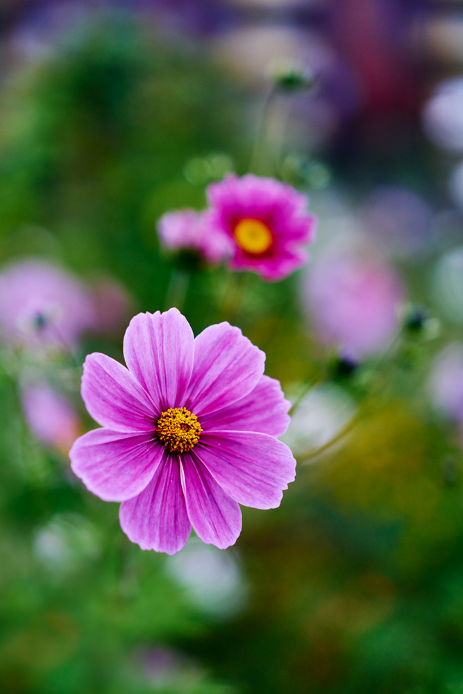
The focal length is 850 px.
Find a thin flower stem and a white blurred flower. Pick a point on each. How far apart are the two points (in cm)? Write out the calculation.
Thin flower stem: pixel (261, 132), depth ≈ 36.7 cm
White blurred flower: pixel (209, 577), depth ≈ 48.8 cm
Gap in the image plane ≈ 22.6 cm
Depth gap = 48.8 - 36.7 = 12.1 cm
Distance = √(gap in the image plane² + depth gap²) = √(22.6² + 12.1²) = 25.6 cm
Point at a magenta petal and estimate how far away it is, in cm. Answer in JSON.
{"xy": [160, 355], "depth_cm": 25.8}
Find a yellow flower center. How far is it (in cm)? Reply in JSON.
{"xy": [178, 429], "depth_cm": 26.3}
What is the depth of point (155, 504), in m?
0.253
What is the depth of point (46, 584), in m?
0.442
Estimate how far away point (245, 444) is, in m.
0.261
